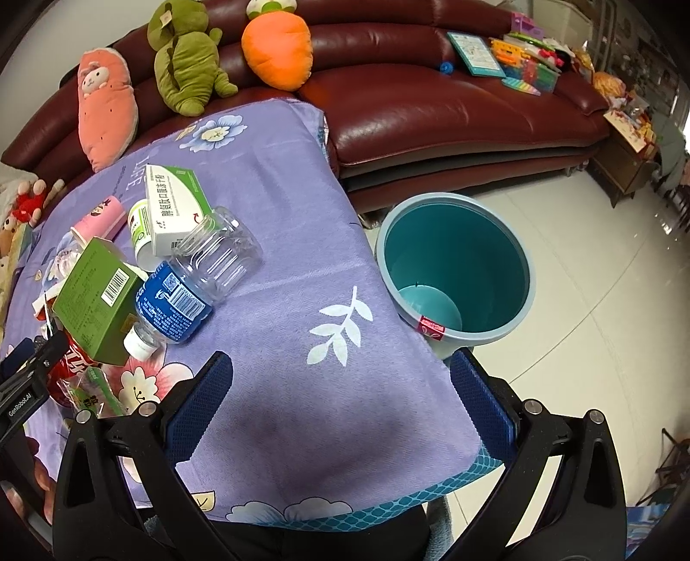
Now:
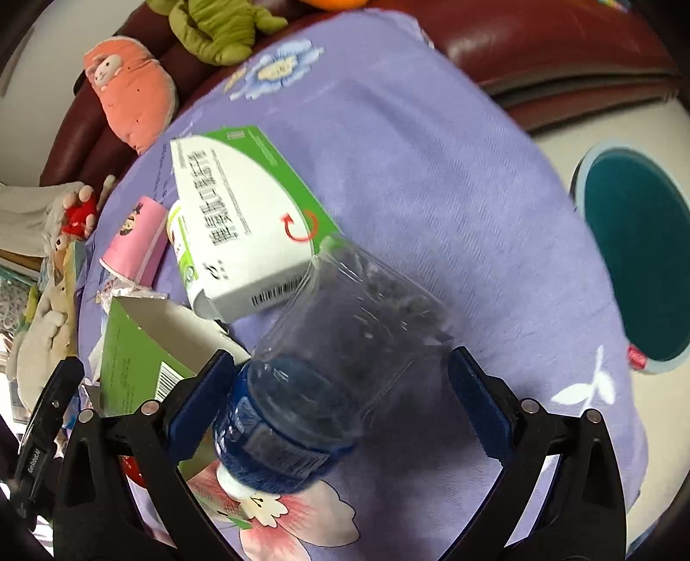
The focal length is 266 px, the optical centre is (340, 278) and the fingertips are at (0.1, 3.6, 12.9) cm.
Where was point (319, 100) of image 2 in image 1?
[230, 162]
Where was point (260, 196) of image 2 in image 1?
[186, 203]
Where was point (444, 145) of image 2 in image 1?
[283, 192]
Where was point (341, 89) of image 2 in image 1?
[244, 157]
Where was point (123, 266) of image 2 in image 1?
[90, 234]
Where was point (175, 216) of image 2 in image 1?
[137, 208]
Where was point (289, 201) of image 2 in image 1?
[199, 208]
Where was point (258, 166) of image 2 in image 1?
[188, 190]
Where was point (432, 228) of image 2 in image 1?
[264, 231]
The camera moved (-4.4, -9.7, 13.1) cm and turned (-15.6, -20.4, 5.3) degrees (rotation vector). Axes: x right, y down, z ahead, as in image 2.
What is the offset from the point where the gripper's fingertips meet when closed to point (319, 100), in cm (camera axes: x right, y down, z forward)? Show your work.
Same point in image 1: (230, 162)
Lens distortion: too large to triangulate
Depth ≈ 20.2 cm
Right of the camera ≈ -2.0 cm
Down from the camera ≈ -16.2 cm
Offset = (right, down, depth) - fingertips = (-2.0, -16.2, 20.2) - (0.1, 3.6, 12.9) = (-2.1, -19.8, 7.3) cm
Between the fingers? no
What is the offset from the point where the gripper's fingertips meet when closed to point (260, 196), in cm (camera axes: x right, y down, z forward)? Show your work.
Same point in image 1: (186, 203)
Lens distortion: too large to triangulate
Depth ≈ 13.4 cm
Right of the camera ≈ -4.3 cm
Down from the camera ≈ -4.4 cm
Offset = (right, down, depth) - fingertips = (-4.3, -4.4, 13.4) - (0.1, 3.6, 12.9) = (-4.4, -8.0, 0.5) cm
Between the fingers? no
